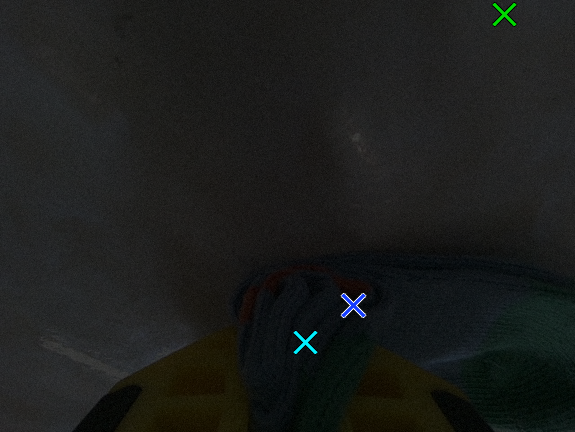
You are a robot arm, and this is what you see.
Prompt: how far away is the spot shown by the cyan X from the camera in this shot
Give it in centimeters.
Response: 7.3 cm

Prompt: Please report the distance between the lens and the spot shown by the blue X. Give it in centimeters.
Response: 7.9 cm

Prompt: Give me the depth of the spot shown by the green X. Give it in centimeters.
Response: 6.1 cm

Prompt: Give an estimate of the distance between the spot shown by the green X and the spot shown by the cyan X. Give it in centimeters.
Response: 7.1 cm

